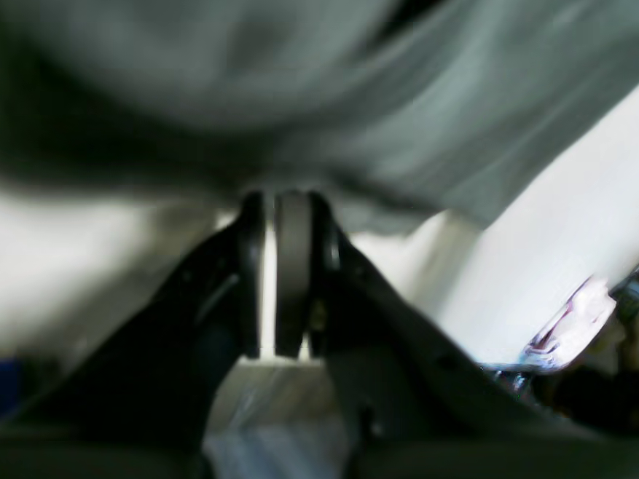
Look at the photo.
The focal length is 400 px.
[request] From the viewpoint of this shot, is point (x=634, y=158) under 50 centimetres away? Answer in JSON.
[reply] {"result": true}
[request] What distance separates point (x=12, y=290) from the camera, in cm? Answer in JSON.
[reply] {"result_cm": 9.9}
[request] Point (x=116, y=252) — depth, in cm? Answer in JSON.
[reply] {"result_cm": 11.1}
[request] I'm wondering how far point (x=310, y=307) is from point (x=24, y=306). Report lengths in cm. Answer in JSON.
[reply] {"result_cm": 8.0}
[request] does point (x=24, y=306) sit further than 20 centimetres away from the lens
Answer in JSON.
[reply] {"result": false}
